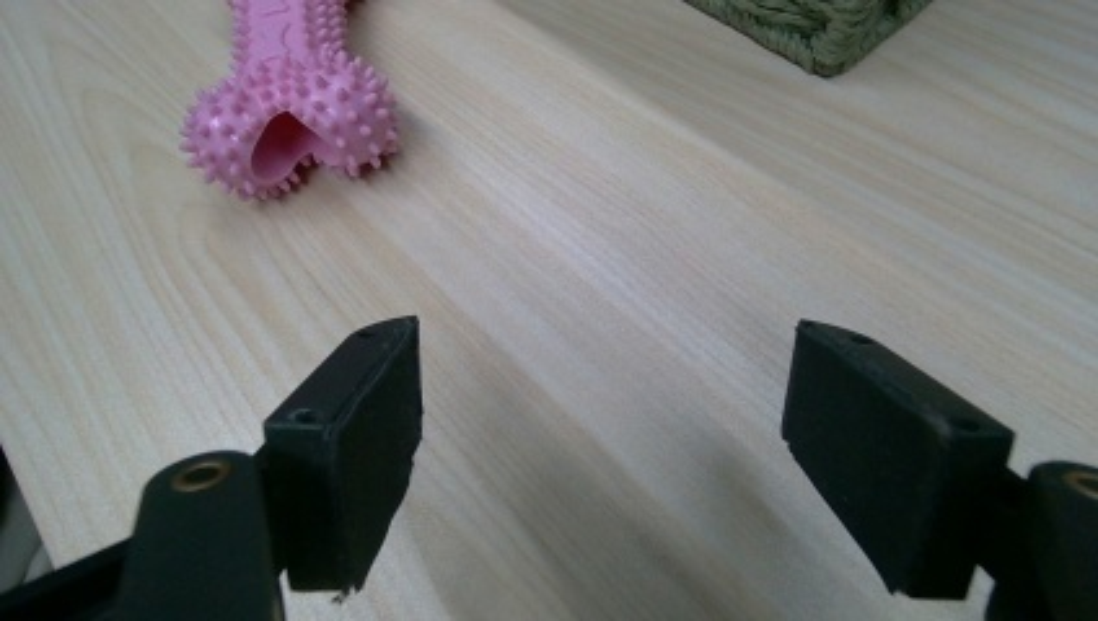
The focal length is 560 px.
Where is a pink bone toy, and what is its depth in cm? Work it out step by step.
Location: (288, 109)
Edge pixels: (198, 99), (392, 99)
Apparent size = 392 - 198 = 194 px
Actual size ~ 5.2 cm
Depth = focal length * actual size / apparent size = 560 * 5.2 / 194 = 15.0 cm
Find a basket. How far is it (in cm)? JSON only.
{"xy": [814, 27], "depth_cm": 15.7}
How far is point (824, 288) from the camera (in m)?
0.137
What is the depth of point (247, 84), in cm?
15.1
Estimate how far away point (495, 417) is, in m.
0.132
